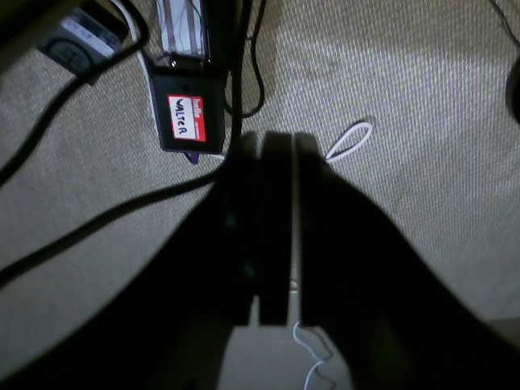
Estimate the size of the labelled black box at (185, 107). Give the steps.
Actual span ≈ 12.7 cm
Endpoints: (185, 151), (186, 66)
Apparent span = √((186 - 185)² + (151 - 66)²) = 85 px
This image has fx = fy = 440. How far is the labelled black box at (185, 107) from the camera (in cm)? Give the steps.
Depth = focal length × actual span / apparent span = 440 × 12.7 / 85 = 65.7 cm
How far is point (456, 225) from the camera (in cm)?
87.1
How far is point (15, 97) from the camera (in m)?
0.69
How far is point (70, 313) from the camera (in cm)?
109.0
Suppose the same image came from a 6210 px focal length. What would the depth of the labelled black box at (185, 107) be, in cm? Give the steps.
Depth = focal length × actual span / apparent span = 6210 × 12.7 / 85 = 927.8 cm
